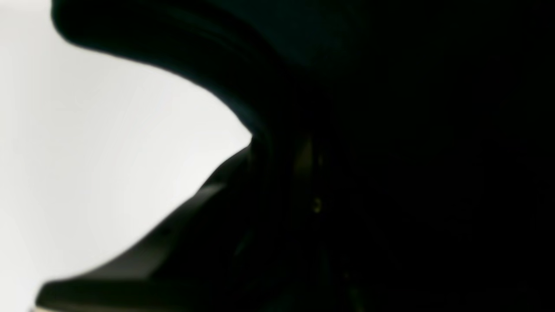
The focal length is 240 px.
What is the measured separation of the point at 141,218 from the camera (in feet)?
0.45

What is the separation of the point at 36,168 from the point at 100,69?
0.280ft

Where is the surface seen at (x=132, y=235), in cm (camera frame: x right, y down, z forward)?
(-9.1, 4.7, 14.2)

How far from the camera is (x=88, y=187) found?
0.14 m

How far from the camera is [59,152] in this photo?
0.469 ft

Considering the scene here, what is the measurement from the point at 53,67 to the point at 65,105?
2.2 cm

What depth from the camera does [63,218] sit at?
0.15 m

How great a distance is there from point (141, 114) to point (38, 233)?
12.5 centimetres

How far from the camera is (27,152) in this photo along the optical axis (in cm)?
14.9

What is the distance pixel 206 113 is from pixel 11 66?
0.445ft

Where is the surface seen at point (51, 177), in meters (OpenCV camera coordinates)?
(-0.147, 0.012, 0.148)

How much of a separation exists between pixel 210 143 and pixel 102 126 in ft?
0.22

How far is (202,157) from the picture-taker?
4.73 inches

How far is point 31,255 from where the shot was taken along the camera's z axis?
0.17 meters

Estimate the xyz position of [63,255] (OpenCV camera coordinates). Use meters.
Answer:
(-0.148, 0.066, 0.157)

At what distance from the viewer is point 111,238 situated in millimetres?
144

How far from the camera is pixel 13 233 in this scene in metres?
0.17
